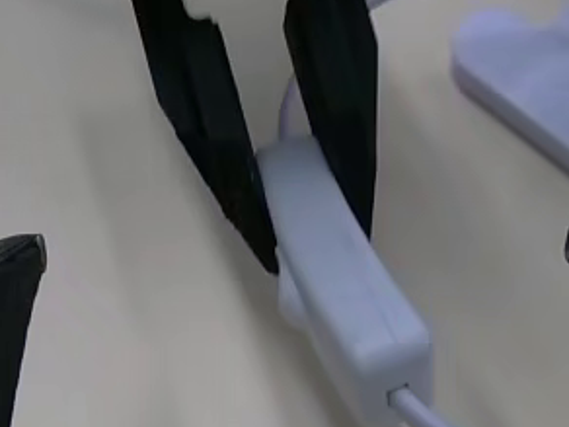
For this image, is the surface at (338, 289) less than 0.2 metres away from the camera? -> Yes
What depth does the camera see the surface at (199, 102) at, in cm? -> 14.8
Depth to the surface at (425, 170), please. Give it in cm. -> 24.4
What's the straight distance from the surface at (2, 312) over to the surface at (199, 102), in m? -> 0.072
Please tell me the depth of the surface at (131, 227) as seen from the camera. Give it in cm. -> 22.3
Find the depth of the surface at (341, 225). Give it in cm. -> 14.3
